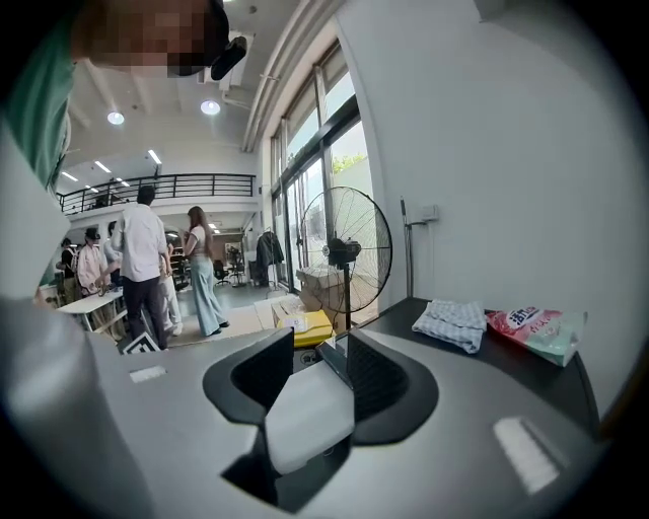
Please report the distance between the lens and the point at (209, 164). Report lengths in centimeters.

I'd estimate 339 centimeters.

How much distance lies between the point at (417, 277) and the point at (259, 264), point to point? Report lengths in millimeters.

Estimated: 2865 millimeters.

